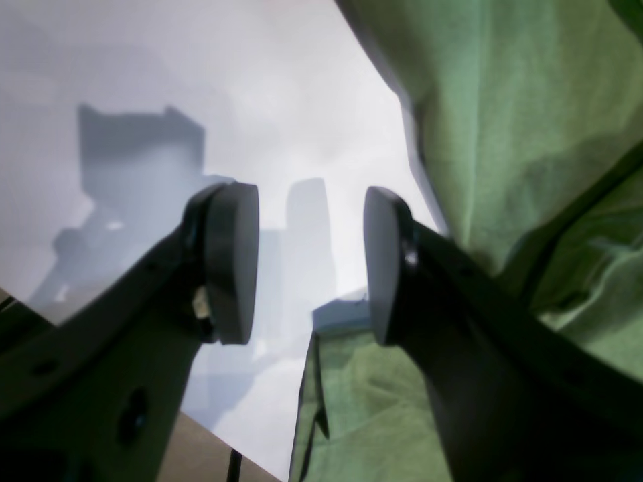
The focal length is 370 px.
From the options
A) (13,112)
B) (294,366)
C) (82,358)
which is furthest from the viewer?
(294,366)

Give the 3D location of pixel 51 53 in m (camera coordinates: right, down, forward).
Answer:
(-0.093, -0.064, 0.121)

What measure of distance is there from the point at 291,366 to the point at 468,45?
15.5 cm

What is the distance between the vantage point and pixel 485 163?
15.6cm

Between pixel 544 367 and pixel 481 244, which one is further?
pixel 481 244

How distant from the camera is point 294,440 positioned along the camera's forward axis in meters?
0.191

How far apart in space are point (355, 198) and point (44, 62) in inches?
4.80

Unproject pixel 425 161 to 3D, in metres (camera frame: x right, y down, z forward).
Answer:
(0.042, -0.032, 0.151)

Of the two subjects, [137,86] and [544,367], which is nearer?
[544,367]

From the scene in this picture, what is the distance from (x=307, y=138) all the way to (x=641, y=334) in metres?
0.201

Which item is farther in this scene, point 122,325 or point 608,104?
point 608,104

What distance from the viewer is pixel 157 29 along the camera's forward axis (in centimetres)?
12.3

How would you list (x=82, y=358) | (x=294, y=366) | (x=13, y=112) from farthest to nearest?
(x=294, y=366)
(x=13, y=112)
(x=82, y=358)

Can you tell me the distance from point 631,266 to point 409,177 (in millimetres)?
123

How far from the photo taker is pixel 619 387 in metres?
0.052

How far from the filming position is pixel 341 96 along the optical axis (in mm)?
138

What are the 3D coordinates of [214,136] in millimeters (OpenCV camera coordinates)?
(-40, -39, 137)

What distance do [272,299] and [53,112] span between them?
0.359 ft

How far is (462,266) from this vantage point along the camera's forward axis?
3.10 inches

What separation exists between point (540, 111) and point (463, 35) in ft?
0.151

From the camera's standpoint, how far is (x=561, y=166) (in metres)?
0.161

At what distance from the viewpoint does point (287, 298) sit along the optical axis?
16.3 centimetres

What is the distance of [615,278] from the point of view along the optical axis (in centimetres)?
18.3
